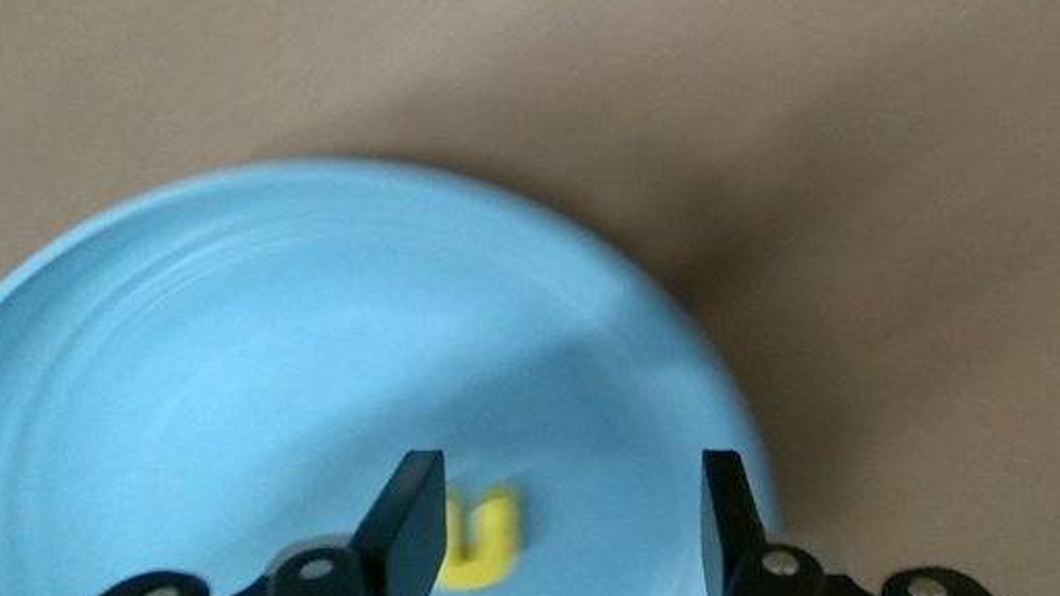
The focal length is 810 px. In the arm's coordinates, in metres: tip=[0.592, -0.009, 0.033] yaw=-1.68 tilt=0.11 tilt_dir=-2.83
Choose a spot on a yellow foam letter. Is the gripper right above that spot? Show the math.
Yellow foam letter: pixel (481, 539)
Spot straight below the gripper: (573, 413)
Error right in the image ≈ -0.024 m
Error up in the image ≈ -0.032 m
Image right, in the arm's axes = (cos(yaw), sin(yaw)) = (cos(-1.68), sin(-1.68)) = (-0.109, -0.994)
Image up, in the arm's axes = (-sin(yaw), cos(yaw)) = (0.994, -0.109)
Move = error right × image right + error up × image up = -0.024 × (-0.109, -0.994) + (-0.032) × (0.994, -0.109) = (-0.029, 0.027) m
Goal = tip + move = (0.592, -0.009) + (-0.029, 0.027) = (0.563, 0.018) m
Distance to move = √((-0.029)² + 0.027²) = 0.040 m
Lined up (within 0.02 m)? 0.040 ≥ 0.02, so no
